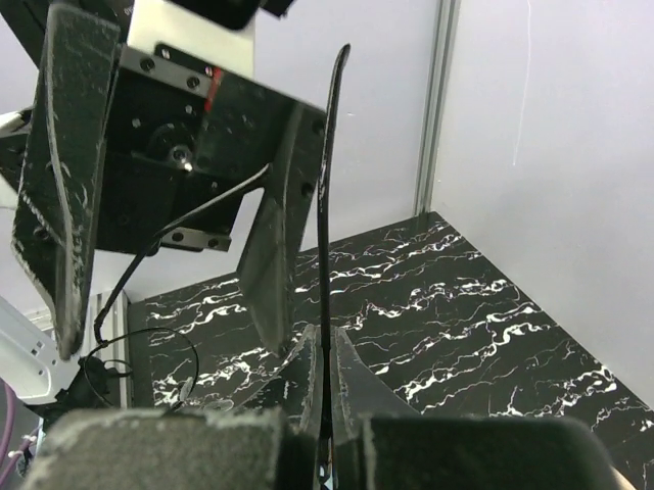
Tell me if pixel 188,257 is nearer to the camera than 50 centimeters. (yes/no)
no
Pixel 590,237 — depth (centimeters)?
63.1 centimeters
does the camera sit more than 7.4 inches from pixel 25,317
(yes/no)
yes
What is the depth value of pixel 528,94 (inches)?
25.6 inches
